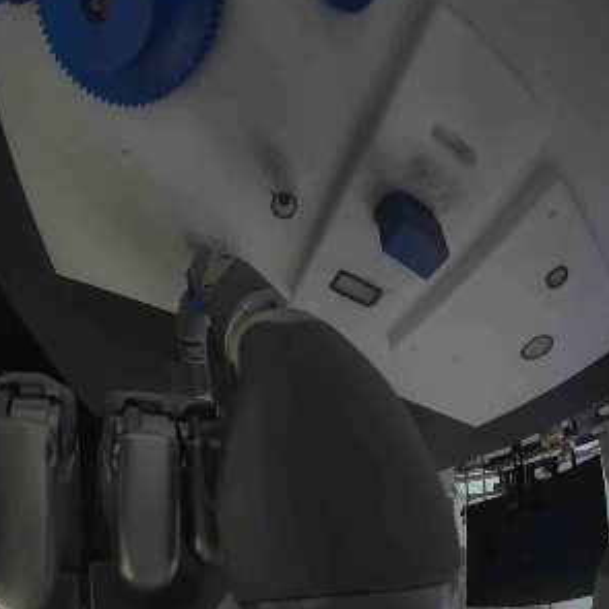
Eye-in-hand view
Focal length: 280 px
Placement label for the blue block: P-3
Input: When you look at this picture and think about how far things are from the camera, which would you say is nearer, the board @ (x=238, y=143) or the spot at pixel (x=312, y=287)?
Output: board @ (x=238, y=143)
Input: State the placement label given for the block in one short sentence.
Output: The block's placement label is P-3.
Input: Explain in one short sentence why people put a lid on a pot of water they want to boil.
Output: A lid traps heat so the water boils sooner.
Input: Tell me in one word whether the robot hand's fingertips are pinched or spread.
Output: Pinched
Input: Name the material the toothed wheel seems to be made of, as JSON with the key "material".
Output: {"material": "plastic"}
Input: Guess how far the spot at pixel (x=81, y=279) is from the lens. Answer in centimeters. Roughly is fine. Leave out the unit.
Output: 16
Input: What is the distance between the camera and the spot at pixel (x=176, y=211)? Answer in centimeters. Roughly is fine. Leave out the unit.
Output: 12
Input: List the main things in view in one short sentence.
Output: I can see a robot hand, a white board with holes, a blue gear, a blue block and a dark screen in the background.
